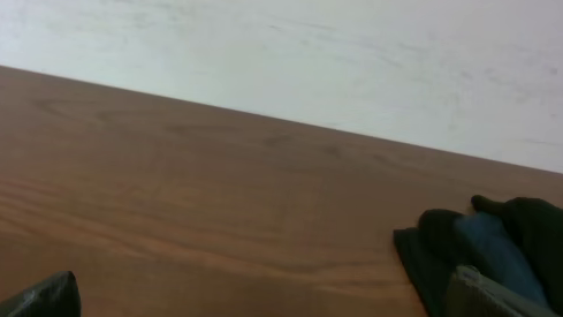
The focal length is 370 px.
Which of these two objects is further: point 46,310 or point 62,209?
point 62,209

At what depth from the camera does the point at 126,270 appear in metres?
0.294

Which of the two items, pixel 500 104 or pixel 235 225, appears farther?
pixel 500 104

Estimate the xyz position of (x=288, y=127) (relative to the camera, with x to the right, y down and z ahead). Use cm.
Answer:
(1.0, -4.9, 59.5)

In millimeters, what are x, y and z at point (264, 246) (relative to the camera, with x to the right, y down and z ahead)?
(-17, 83, 355)

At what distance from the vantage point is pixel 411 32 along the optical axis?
550 mm

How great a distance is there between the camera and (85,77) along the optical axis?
1.907 feet

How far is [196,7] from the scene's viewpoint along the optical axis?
20.81 inches

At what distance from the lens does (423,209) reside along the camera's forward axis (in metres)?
0.472

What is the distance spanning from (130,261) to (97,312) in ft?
0.172

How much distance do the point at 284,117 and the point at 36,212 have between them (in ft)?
1.253

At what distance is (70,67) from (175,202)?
353 millimetres

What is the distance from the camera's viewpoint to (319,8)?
531mm

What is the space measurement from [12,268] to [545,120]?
0.730 meters

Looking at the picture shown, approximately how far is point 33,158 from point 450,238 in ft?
1.497

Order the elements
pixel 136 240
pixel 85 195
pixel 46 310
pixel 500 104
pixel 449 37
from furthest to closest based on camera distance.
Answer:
pixel 500 104 > pixel 449 37 > pixel 85 195 > pixel 136 240 > pixel 46 310

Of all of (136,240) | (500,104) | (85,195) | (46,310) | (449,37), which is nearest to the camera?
(46,310)

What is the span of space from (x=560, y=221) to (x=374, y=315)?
0.266 m

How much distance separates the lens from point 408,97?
595 millimetres

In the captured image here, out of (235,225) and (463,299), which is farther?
(235,225)

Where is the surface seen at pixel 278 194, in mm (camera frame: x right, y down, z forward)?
(-5, 41, 432)

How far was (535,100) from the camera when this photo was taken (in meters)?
0.602

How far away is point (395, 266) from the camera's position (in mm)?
370
